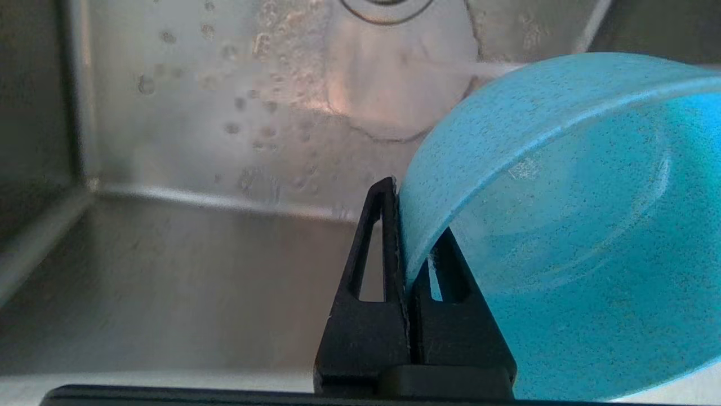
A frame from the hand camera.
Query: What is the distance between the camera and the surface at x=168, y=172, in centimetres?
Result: 35.7 cm.
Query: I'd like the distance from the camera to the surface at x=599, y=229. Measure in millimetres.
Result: 150 mm.
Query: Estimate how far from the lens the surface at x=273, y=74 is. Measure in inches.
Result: 13.2 in.
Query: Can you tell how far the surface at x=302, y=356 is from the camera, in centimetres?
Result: 28.1 cm.
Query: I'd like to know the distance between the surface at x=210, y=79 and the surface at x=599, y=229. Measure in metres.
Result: 0.314 m.
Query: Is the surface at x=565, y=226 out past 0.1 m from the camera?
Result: Yep.
